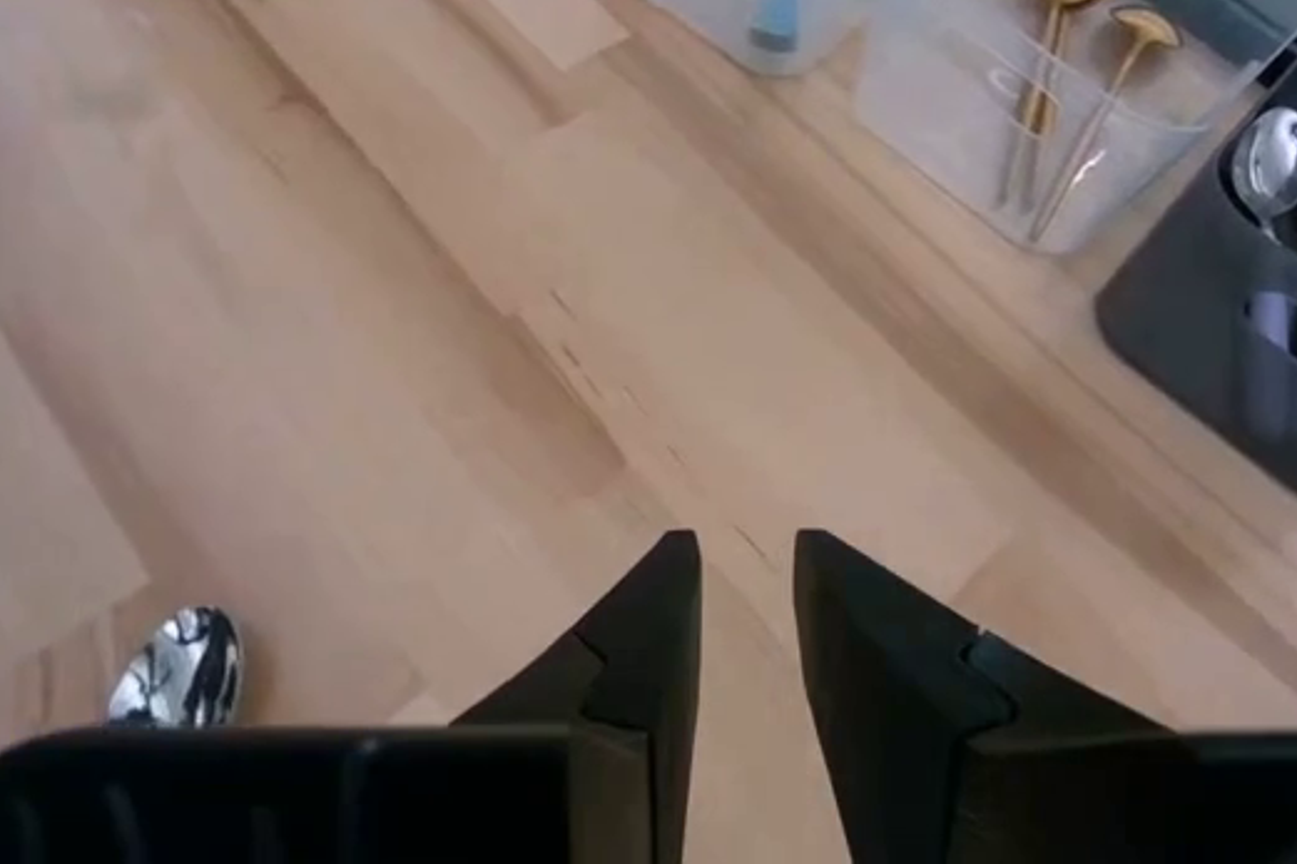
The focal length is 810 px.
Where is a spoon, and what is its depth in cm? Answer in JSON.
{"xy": [175, 690], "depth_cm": 21.8}
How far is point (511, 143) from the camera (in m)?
0.33
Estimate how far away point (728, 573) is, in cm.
26.5
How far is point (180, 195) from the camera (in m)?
0.30
